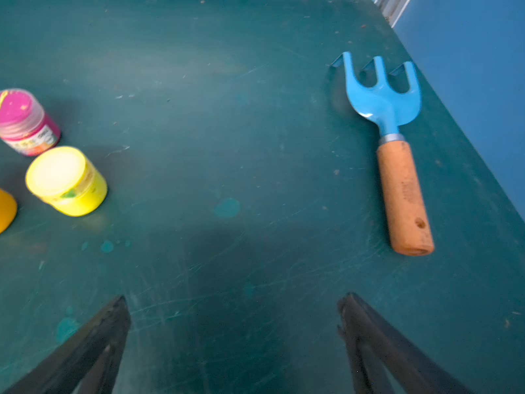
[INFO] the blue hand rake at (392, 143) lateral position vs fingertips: 5.3 inches right
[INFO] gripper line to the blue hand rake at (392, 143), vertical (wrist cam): 1.4 inches up
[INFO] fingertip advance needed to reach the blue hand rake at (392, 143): 4.7 inches
